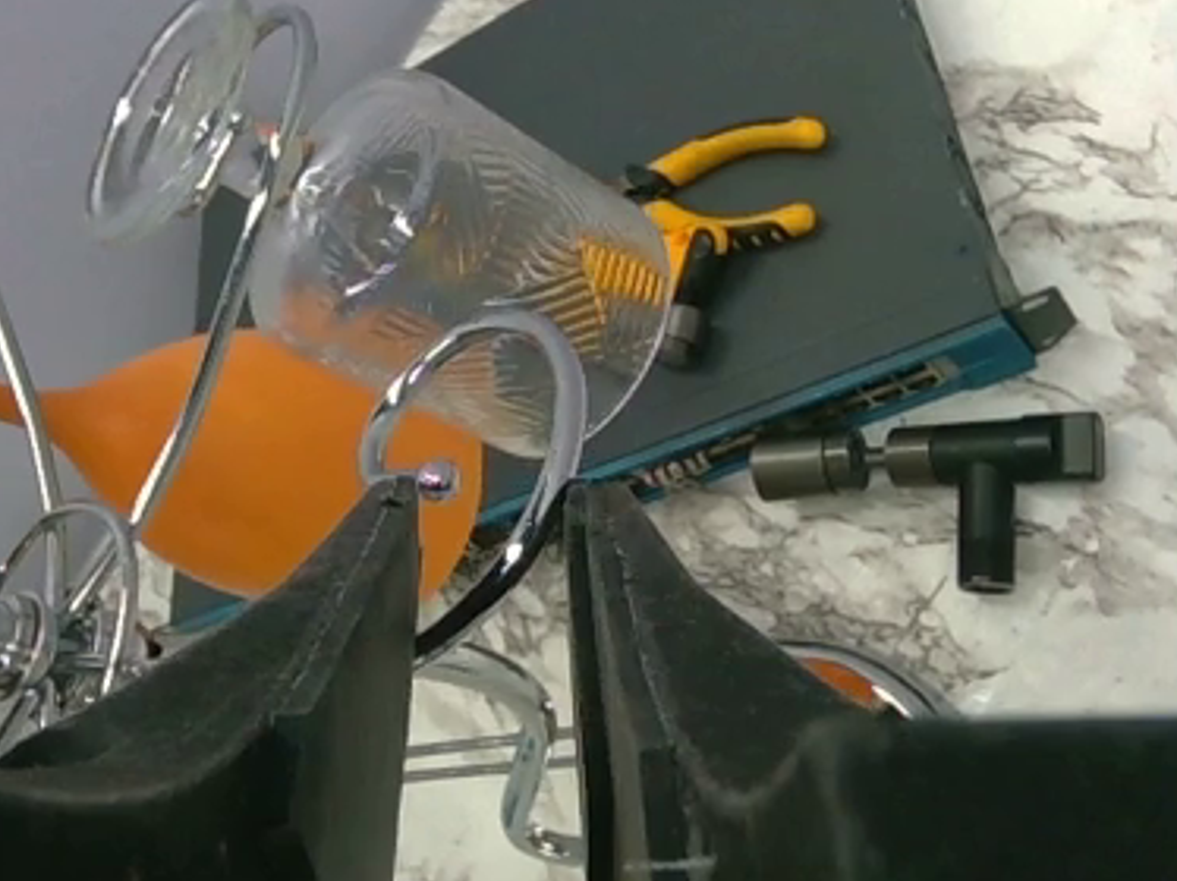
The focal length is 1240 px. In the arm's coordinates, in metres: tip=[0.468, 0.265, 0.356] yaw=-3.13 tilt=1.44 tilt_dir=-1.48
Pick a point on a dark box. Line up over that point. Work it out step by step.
Dark box: at (822, 29)
Where the gripper would land: (1133, 862)
Error right in the image: about -0.035 m
Error up in the image: about 0.335 m
Image right, in the arm's axes = (cos(yaw), sin(yaw)) = (cos(-3.13), sin(-3.13)) = (-1.000, -0.012)
Image up, in the arm's axes = (-sin(yaw), cos(yaw)) = (0.012, -1.000)
Move = error right * image right + error up * image up = -0.035 * (-1.000, -0.012) + 0.335 * (0.012, -1.000) = (0.039, -0.335) m
Target = tip + move = (0.468, 0.265) + (0.039, -0.335) = (0.507, -0.070) m
Distance to move = sqrt(0.039^2 + (-0.335)^2) = 0.337 m
Lined up before the move (within 0.02 m)? 0.337 >= 0.02, so no
